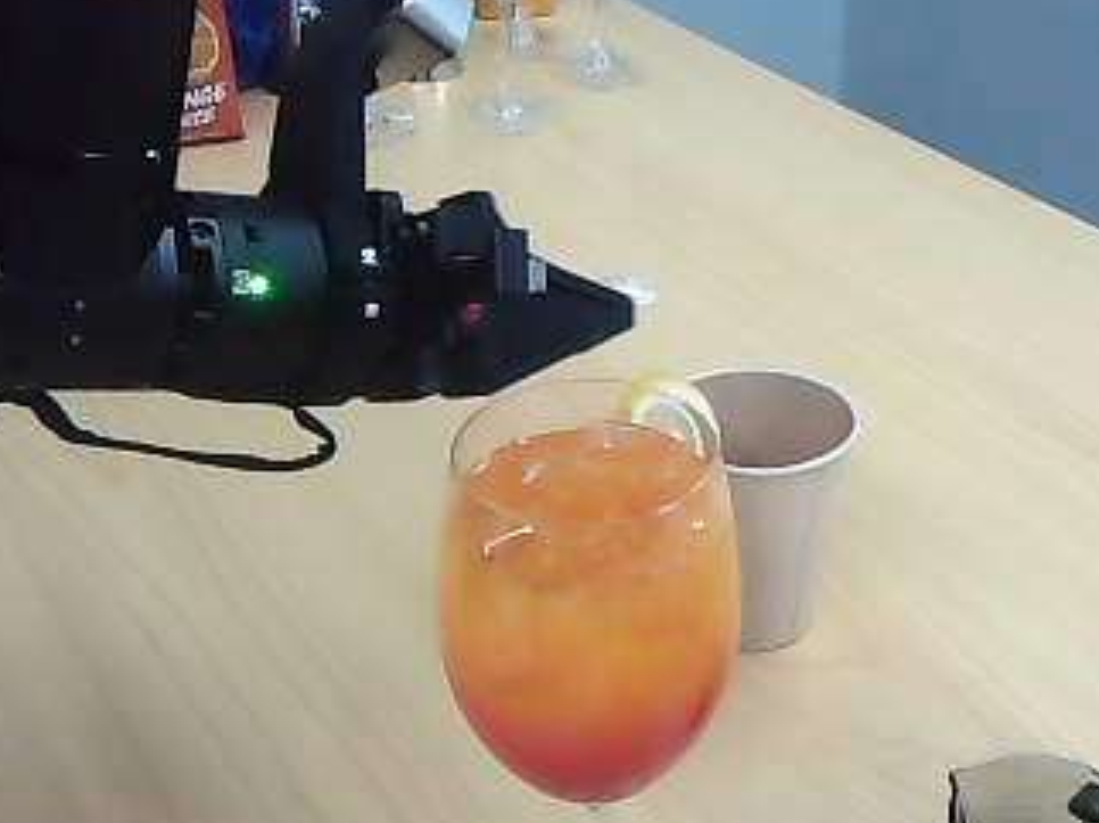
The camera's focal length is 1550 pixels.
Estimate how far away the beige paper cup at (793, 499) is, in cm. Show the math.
True span ≈ 9.2 cm
Edge pixels: (770, 368), (812, 599)
Apparent span = √((812 − 770)² + (599 − 368)²) = 235 px
Distance from the camera = focal length × true span ÷ apparent span = 1550 × 9.2 ÷ 235 = 60.7 cm
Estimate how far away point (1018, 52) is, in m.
2.192
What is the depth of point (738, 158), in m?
1.029
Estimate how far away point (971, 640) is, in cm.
61.8
